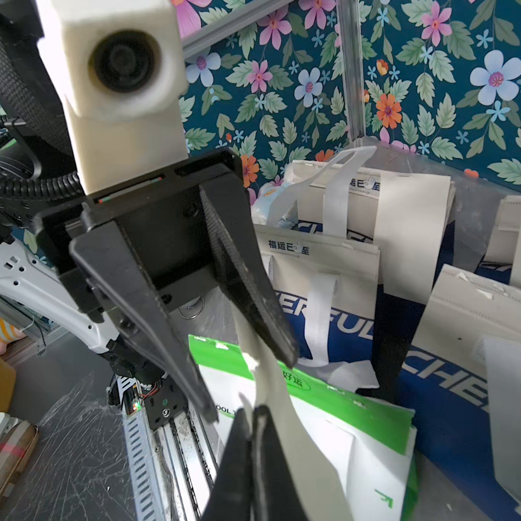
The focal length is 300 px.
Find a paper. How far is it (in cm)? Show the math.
Position in the image: (413, 196)
Opposite edges: (401, 297), (416, 173)
Size in the image = √((416 − 401)² + (297 − 173)²) = 125 px
Real size ≈ 13.2 cm
Depth = focal length × real size / size in the image = 300 × 13.2 / 125 = 31.7 cm
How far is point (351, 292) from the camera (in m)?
0.316
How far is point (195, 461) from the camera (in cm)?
45.9
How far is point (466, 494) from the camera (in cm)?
34.3
